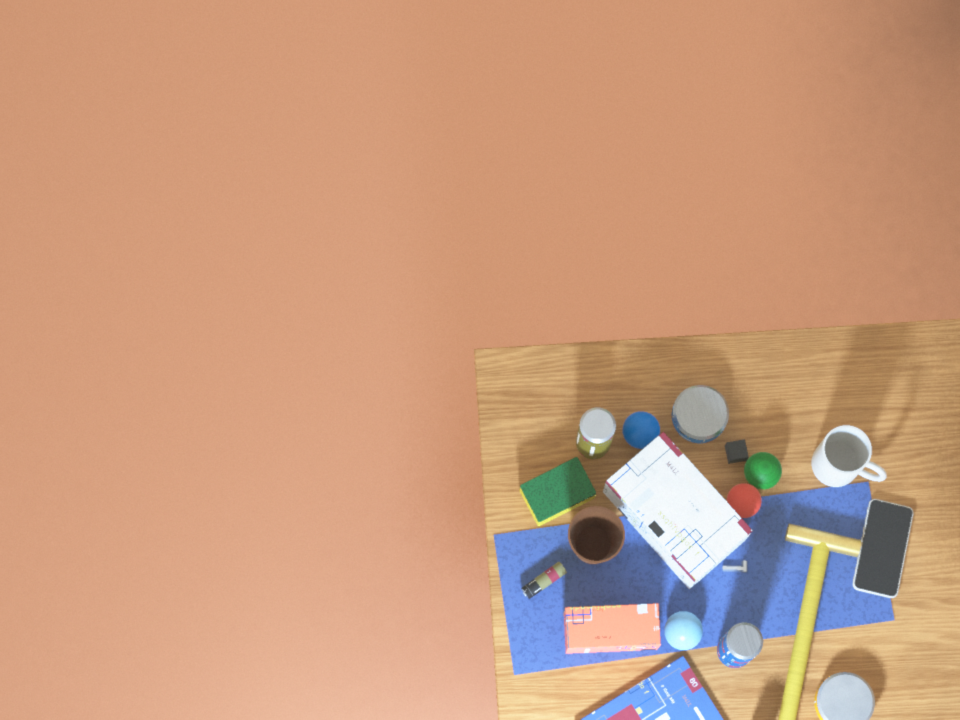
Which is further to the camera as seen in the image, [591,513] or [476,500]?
[476,500]

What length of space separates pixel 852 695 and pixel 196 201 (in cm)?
175.3

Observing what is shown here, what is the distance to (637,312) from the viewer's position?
422.0 cm

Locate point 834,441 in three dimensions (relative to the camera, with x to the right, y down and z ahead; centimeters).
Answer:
(53.9, 12.4, 329.2)

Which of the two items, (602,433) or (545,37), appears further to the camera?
(545,37)

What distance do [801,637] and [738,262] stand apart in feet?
3.949

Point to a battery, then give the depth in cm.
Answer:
(544, 580), 322.5 cm

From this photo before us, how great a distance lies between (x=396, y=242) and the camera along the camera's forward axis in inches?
167.45

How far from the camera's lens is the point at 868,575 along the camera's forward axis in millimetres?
3240

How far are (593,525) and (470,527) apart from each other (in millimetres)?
889

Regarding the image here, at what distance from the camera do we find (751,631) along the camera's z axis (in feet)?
10.154

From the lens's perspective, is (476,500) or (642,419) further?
(476,500)

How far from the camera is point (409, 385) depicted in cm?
418.5

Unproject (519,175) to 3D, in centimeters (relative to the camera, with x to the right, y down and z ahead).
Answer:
(7.8, -36.5, 428.6)

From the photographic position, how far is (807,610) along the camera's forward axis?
321.1 centimetres

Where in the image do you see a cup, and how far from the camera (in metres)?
[596,534], 3.259 metres

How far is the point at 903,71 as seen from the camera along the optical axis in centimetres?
433.9

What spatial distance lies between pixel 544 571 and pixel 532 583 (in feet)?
0.089

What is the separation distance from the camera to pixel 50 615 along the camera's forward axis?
407.9 centimetres
